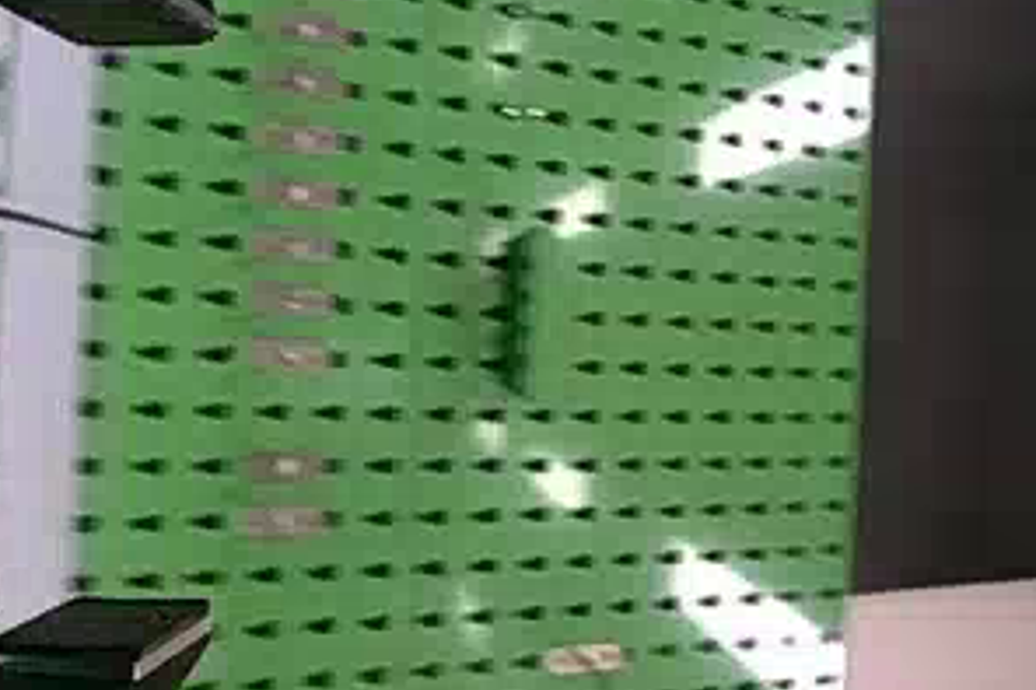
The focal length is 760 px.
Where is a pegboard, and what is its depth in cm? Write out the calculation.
Position in the image: (470, 292)
Opposite edges: (92, 315), (855, 315)
Span in the image = 855 - 92 = 763 px
Real span ~ 76.0 cm
Depth = focal length * real span / span in the image = 760 * 76.0 / 763 = 75.7 cm
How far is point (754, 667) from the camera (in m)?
0.827
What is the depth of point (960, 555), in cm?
100.0
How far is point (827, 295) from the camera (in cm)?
84.8
